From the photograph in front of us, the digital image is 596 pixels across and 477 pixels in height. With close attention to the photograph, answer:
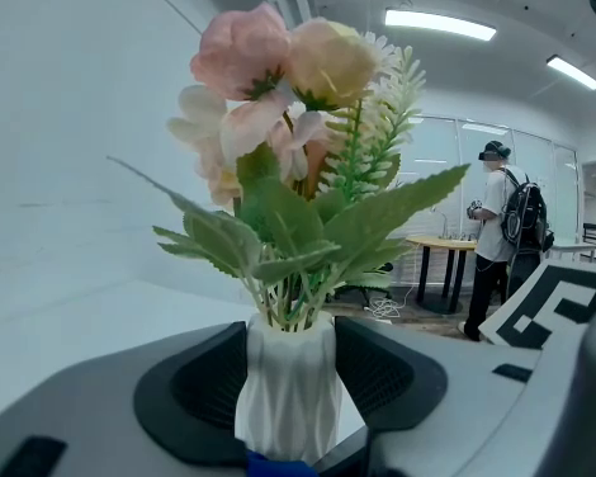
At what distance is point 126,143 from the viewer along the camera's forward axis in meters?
0.532

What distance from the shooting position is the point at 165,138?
71.9 centimetres

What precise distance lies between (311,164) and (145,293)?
72.9 cm

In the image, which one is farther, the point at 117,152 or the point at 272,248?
the point at 117,152

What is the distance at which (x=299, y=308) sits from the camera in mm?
85

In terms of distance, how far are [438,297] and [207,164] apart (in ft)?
9.041

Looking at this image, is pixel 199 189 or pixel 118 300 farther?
pixel 199 189

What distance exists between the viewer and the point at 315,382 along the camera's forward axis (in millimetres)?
87

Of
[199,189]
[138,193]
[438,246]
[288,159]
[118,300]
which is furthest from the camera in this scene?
[438,246]

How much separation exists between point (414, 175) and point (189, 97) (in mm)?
2839

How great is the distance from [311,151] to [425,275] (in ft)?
8.417

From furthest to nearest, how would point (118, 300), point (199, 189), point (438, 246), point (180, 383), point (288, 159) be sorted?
point (438, 246)
point (199, 189)
point (118, 300)
point (288, 159)
point (180, 383)

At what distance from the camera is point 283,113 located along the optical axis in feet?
0.202

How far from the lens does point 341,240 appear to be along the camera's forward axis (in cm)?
6.8

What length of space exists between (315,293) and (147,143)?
3.126 ft

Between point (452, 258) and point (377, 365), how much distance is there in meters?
2.694

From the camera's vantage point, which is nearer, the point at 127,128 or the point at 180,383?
the point at 180,383

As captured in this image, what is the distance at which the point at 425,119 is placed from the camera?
210.7 cm

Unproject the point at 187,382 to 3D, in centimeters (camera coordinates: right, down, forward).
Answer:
(-3.4, 4.6, 4.7)

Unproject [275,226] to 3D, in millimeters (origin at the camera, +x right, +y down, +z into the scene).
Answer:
(-8, -4, 67)

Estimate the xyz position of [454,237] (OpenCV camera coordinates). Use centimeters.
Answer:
(208.7, 1.3, 218.1)

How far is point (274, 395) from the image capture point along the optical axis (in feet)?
0.278

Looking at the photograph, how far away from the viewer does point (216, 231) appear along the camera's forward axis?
6.7 cm
